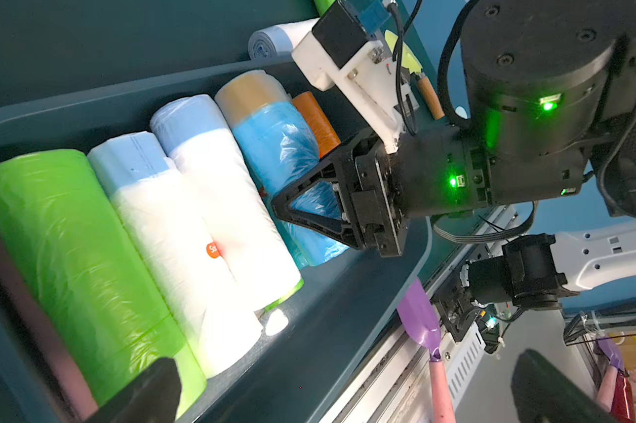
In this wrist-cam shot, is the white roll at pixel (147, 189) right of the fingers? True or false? False.
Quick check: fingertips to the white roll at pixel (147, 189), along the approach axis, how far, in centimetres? Approximately 10.7 centimetres.
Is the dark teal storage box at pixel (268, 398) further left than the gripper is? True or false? True.
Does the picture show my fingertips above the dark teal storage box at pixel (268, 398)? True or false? True.
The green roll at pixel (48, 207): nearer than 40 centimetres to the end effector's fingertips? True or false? True.
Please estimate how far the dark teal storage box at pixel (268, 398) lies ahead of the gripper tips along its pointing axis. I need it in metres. I'd say 0.092 metres.
